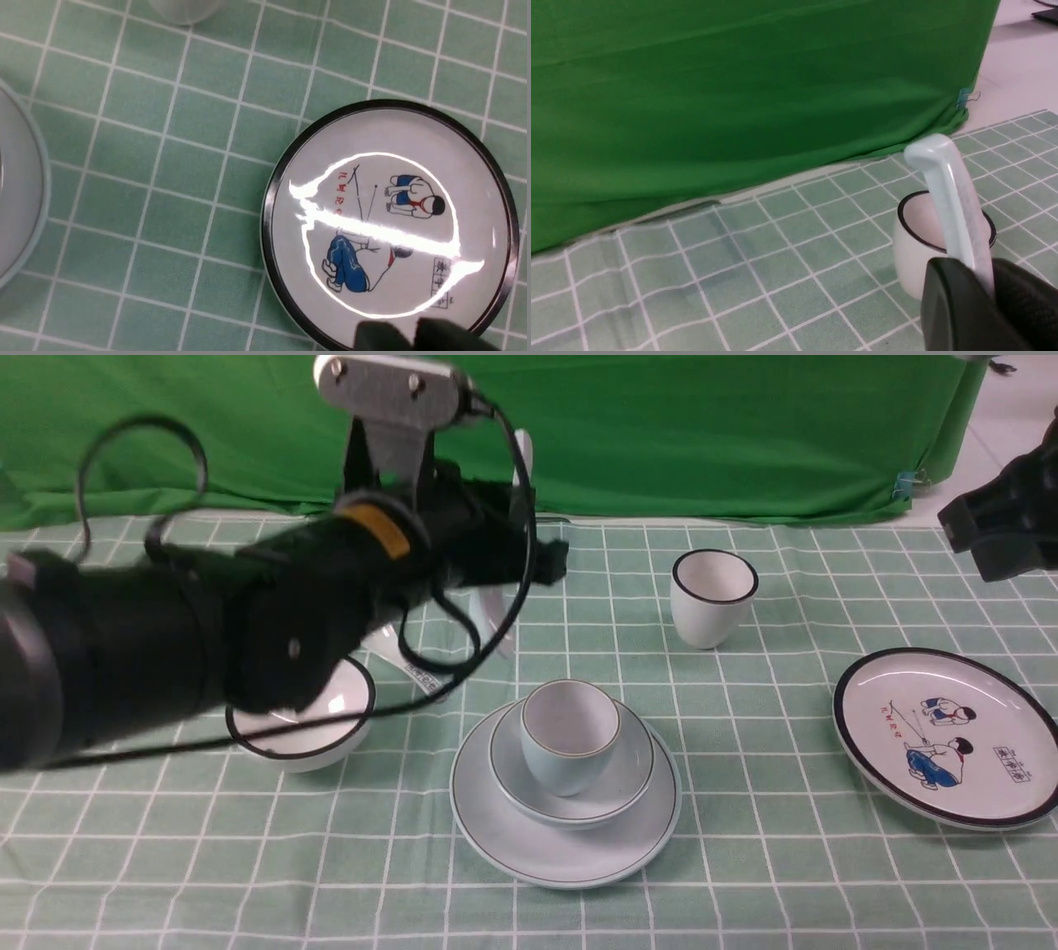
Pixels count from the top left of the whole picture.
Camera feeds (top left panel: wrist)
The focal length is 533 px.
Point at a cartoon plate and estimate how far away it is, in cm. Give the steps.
Location: (411, 148)
Opposite edges: (260, 247), (513, 202)
Apparent size = √((513 - 260)² + (247 - 202)²) = 257 px
Actual size ≈ 19.2 cm
Depth = focal length × actual size / apparent size = 533 × 19.2 / 257 = 39.8 cm
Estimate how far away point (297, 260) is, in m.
0.384
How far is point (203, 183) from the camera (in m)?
0.388
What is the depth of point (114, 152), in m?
0.381
